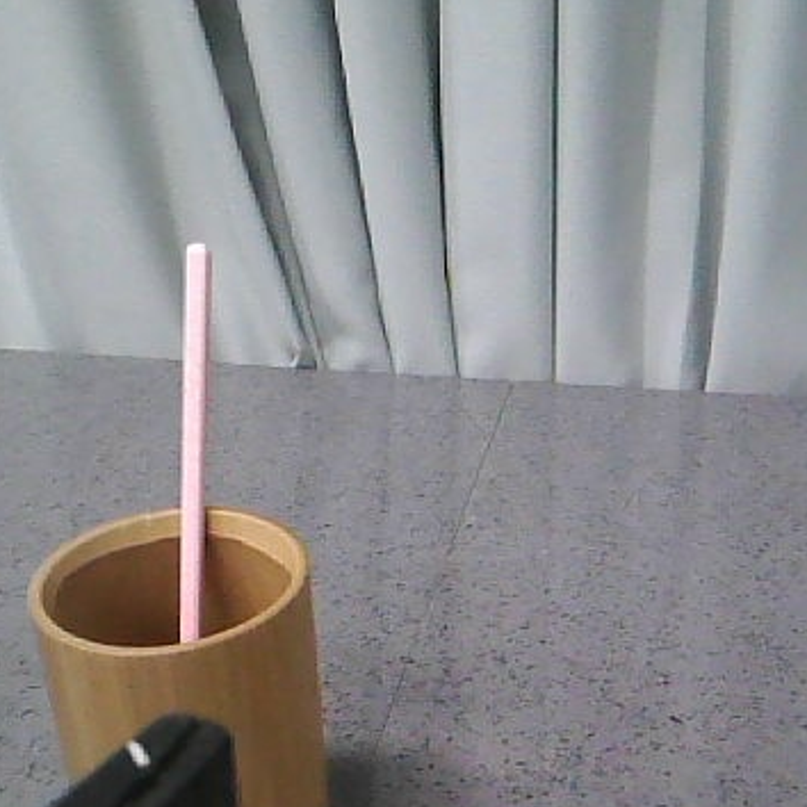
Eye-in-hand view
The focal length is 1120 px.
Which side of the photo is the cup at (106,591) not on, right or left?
right
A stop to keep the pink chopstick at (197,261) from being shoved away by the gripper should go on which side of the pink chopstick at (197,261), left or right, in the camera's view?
left
